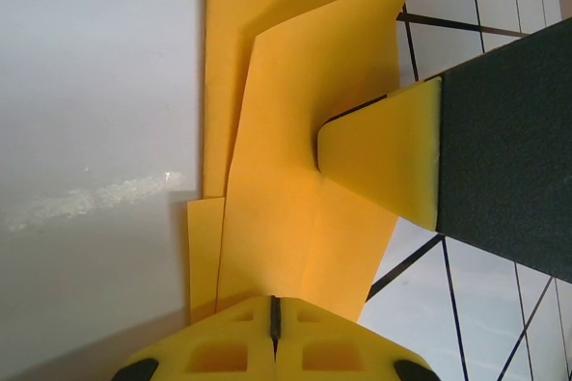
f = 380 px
Sideways move to line up with the thin orange-yellow paper sheet at x=301, y=45, please. [mm]
7 right
What's the approach-axis offset to the thin orange-yellow paper sheet at x=301, y=45 from the fingertips? [mm] Number only.
44
Please tell me how far I should go up or down in the gripper's own frame to center on the thin orange-yellow paper sheet at x=301, y=45. [mm]
58 up
